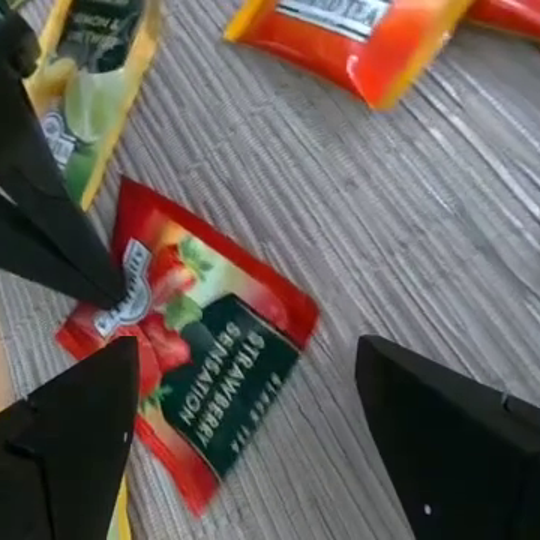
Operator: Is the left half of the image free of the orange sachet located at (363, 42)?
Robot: yes
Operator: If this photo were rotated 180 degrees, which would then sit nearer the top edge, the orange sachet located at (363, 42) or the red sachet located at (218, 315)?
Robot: the red sachet
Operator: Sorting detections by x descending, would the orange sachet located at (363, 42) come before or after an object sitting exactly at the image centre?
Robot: before
